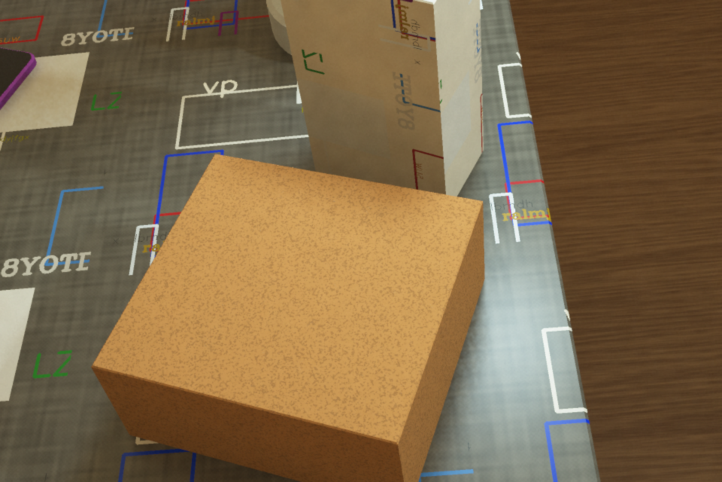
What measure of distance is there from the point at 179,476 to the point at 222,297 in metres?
0.105

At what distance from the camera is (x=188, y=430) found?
554 millimetres

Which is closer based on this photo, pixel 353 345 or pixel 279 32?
pixel 353 345

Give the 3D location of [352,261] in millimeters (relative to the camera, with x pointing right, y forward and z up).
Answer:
(-5, 558, -11)

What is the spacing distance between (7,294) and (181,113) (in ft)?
0.620

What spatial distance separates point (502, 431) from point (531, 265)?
0.118m

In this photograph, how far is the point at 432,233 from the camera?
0.565m

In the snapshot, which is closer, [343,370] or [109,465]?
[343,370]

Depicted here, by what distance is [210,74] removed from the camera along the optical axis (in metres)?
0.789

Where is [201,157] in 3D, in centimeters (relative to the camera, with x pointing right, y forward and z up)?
(-11.5, 73.1, 6.0)

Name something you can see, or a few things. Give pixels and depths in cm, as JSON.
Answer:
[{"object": "box", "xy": [299, 323], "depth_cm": 53.6}]

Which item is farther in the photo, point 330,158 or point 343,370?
point 330,158

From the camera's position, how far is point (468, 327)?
61.0 cm

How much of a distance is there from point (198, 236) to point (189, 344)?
0.246 ft

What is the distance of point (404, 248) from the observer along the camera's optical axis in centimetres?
56.1

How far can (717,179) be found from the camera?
1620 mm

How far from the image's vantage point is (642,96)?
1.758 metres

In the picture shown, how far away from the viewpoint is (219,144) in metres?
0.737
